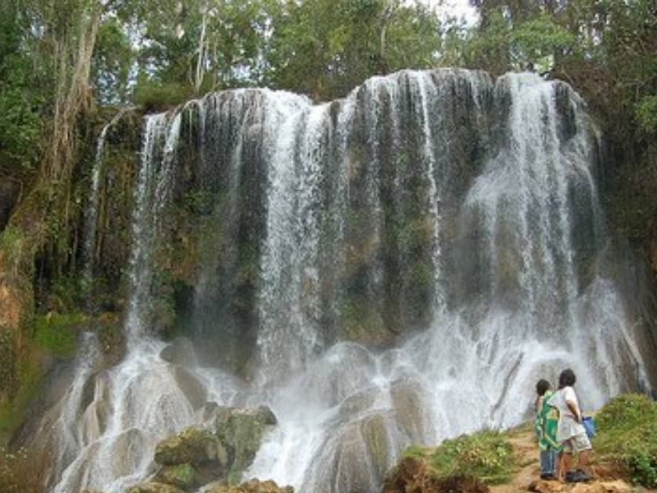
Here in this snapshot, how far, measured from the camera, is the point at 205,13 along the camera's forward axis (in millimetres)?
24451

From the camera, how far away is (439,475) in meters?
8.10

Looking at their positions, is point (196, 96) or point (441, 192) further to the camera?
point (196, 96)

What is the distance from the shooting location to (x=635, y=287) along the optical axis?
52.3 feet

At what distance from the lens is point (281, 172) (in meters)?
17.6

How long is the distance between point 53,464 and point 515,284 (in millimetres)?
9468

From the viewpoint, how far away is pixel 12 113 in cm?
1678

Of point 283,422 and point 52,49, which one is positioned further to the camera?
point 52,49

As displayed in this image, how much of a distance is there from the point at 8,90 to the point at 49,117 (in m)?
1.01

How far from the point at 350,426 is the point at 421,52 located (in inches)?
608

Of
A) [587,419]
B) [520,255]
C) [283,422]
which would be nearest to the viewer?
[587,419]

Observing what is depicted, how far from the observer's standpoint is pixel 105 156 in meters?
17.9

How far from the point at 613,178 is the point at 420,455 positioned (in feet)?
34.5

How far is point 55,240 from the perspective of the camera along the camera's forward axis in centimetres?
1655

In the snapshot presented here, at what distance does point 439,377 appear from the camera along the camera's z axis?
48.5 feet

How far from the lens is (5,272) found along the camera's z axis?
15.3 meters

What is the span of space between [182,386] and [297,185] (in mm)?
5331

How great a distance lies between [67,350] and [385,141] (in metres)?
8.08

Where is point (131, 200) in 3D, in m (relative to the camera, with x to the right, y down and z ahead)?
(-4.46, -1.04, 17.78)

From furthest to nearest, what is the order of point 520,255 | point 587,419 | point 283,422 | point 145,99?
1. point 145,99
2. point 520,255
3. point 283,422
4. point 587,419

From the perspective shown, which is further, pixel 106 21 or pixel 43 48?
pixel 106 21

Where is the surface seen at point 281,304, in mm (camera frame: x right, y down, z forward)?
(-1005, 1246, 16896)

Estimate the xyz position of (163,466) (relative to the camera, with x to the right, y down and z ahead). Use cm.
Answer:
(-244, 326, 1164)
